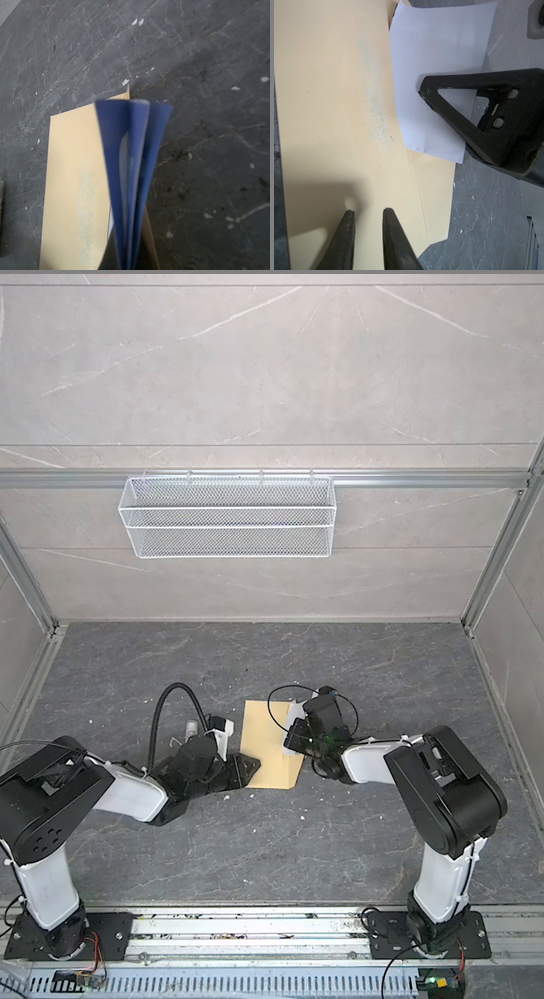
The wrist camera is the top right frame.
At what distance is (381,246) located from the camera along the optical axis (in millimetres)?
112

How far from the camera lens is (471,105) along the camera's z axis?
0.513 ft

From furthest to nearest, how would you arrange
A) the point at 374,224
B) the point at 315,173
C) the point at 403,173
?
1. the point at 403,173
2. the point at 374,224
3. the point at 315,173

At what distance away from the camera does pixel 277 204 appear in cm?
6.5

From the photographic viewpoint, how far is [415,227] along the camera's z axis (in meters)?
0.146

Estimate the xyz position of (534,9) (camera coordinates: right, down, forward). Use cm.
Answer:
(10.2, -9.9, 16.6)

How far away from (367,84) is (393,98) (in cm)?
3.0

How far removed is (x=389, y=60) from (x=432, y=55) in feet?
0.127

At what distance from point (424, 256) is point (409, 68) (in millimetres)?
151

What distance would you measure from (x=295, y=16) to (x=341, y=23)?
0.108 feet

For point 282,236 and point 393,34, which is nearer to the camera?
point 282,236

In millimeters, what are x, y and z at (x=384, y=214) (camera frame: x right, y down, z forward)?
(-13, 38, 88)

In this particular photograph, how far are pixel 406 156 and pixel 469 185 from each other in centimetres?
14.6

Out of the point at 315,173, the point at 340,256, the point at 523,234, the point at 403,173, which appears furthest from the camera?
the point at 523,234

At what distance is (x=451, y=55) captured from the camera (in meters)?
0.158

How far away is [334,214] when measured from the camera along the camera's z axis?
0.088 metres

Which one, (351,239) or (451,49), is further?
(451,49)

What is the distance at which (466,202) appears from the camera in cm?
24.2

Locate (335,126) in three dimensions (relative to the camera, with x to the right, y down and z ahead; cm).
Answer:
(-4.5, -0.5, 9.4)

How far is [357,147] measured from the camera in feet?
0.347

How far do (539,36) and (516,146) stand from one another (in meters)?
0.097

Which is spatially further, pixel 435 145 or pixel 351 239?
pixel 435 145

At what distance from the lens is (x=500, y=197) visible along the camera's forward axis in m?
0.382
